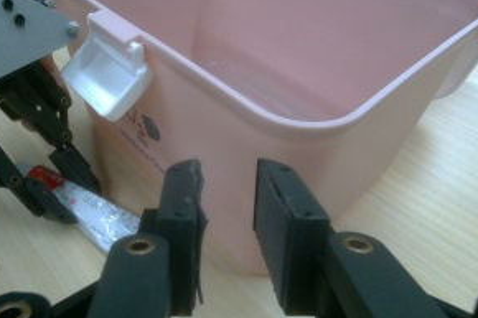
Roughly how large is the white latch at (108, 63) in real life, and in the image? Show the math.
Physical size ~ 4.1 cm
Edge pixels: (84, 98), (134, 28)
Size in pixels = sqrt((134 - 84)**2 + (98 - 28)**2) = 86 px
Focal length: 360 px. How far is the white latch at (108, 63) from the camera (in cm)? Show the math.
Distance = focal length * physical size / size in pixels = 360 * 4.1 / 86 = 17.2 cm
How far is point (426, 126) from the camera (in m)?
0.302
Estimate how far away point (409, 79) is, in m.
0.137
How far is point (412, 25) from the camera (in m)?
0.212
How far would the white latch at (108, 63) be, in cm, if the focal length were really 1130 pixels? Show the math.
Distance = focal length * physical size / size in pixels = 1130 * 4.1 / 86 = 53.9 cm
